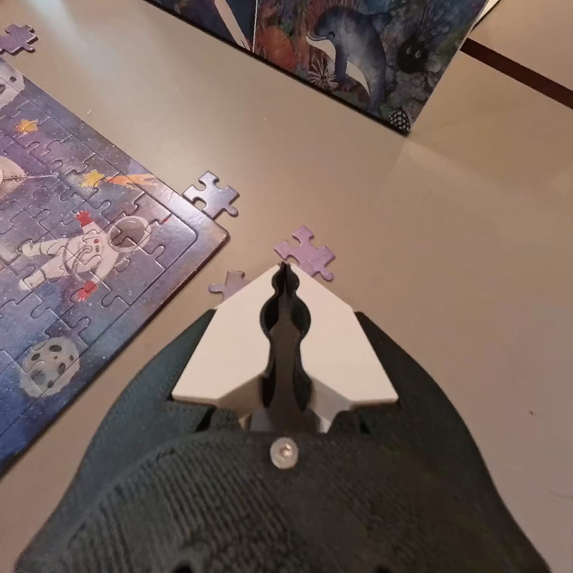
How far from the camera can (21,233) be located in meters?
0.16

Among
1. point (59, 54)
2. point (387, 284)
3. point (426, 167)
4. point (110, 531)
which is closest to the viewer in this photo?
point (110, 531)

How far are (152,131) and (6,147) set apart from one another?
4.21 inches

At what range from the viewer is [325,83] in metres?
0.19

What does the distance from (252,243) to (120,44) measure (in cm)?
22.7

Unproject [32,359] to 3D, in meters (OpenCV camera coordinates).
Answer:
(-0.147, 0.042, 0.139)

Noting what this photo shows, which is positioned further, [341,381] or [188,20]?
[188,20]

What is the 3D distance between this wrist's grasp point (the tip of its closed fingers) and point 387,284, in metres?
0.07

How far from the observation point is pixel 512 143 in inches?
7.34

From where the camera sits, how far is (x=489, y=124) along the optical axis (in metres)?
0.19

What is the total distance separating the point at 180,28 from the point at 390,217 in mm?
257

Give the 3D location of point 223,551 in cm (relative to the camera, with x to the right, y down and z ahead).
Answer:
(-1.0, 4.2, 3.8)

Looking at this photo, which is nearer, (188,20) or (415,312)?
(415,312)

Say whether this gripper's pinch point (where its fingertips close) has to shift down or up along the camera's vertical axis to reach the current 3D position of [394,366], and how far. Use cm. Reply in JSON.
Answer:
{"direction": "down", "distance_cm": 3.9}

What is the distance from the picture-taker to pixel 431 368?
14.0cm

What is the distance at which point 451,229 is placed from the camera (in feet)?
0.54

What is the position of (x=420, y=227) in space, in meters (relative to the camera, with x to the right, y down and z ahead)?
(0.093, -0.041, 0.166)

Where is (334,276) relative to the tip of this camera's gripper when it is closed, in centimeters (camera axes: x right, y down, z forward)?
(3.1, 0.8, 0.3)

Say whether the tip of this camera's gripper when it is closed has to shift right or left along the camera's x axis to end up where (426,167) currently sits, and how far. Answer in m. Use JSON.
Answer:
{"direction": "right", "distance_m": 0.105}

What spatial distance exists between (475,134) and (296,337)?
211mm

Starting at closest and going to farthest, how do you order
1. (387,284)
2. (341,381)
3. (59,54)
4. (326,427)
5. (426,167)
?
(341,381), (326,427), (387,284), (426,167), (59,54)

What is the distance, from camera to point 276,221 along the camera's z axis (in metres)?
0.17

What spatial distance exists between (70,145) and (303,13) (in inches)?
7.74

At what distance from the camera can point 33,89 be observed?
19.6 cm

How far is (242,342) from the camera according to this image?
3.17 inches

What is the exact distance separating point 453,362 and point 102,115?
0.31 meters

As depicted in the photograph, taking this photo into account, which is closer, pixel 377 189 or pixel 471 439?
pixel 471 439
